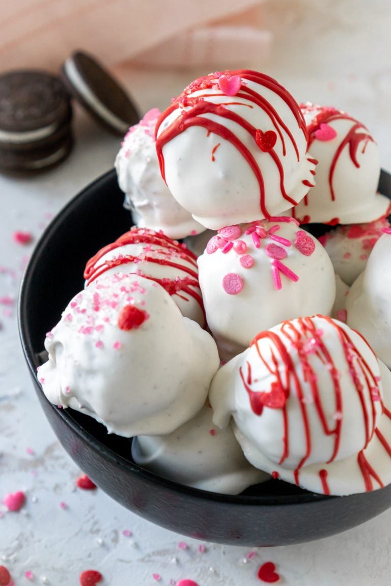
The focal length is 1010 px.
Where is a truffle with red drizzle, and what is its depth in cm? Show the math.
Position in the image: (234, 148)
Opposite edges: (182, 93), (290, 207)
Size in the image = √((290 − 182)² + (207 − 93)²) = 157 px
Real size ≈ 3.7 cm
Depth = focal length × real size / size in the image = 1010 × 3.7 / 157 = 23.8 cm
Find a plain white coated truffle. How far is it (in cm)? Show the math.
Position in the image: (129, 358)
Opposite edges: (51, 330), (208, 386)
Size in the image = √((208 − 51)² + (386 − 330)²) = 167 px
Real size ≈ 3.7 cm
Depth = focal length × real size / size in the image = 1010 × 3.7 / 167 = 22.4 cm
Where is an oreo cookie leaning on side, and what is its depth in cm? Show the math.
Position in the image: (99, 93)
Opposite edges: (68, 57), (129, 126)
Size in the image = √((129 − 68)² + (126 − 57)²) = 92 px
Real size ≈ 3.6 cm
Depth = focal length × real size / size in the image = 1010 × 3.6 / 92 = 39.5 cm
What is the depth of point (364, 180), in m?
0.269
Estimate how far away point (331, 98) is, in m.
0.415
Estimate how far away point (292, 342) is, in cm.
21.9
